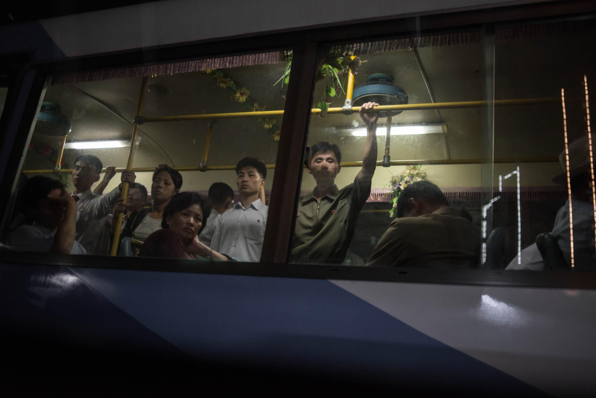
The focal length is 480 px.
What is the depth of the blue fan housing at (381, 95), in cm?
210.9
